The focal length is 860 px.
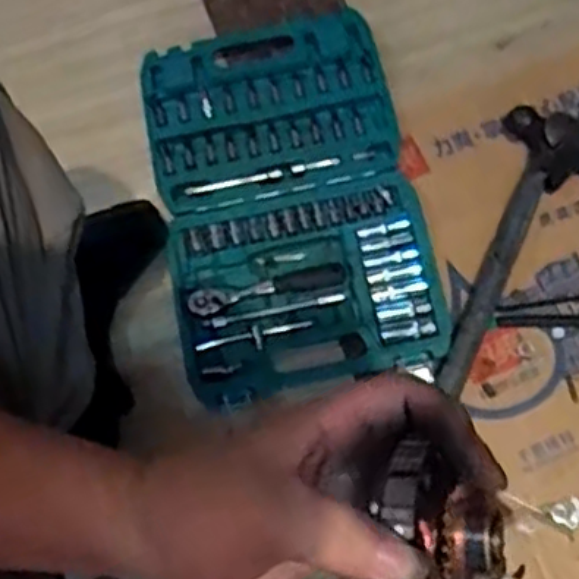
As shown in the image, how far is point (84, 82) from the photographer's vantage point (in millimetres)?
960

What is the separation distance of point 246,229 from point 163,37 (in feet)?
0.911

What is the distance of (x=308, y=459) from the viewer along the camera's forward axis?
329mm

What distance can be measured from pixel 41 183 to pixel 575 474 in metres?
0.557

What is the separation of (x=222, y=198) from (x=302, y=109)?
0.135 metres

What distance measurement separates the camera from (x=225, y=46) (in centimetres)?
98.2

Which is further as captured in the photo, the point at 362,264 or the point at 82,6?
the point at 82,6

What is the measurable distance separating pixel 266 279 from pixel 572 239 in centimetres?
31.7

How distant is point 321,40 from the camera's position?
97.0cm

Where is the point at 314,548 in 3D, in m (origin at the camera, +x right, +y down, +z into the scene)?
(0.008, 0.088, 0.290)

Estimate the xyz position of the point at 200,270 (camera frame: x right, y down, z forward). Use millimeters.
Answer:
(-90, -19, 868)

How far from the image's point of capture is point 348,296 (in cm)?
84.5

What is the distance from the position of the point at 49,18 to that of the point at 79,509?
80.2cm

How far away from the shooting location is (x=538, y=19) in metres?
1.015

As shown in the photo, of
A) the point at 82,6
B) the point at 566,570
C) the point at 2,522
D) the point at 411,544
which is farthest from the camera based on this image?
the point at 82,6

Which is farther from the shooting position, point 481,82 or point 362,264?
point 481,82

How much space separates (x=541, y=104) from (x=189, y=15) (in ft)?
1.345

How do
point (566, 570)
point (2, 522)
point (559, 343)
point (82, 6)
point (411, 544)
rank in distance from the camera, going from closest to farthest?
point (411, 544) → point (2, 522) → point (566, 570) → point (559, 343) → point (82, 6)

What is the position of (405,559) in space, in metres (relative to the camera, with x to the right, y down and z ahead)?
(0.040, 0.094, 0.299)

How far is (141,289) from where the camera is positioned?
880mm

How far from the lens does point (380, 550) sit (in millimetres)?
296

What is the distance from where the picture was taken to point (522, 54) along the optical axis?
3.227ft
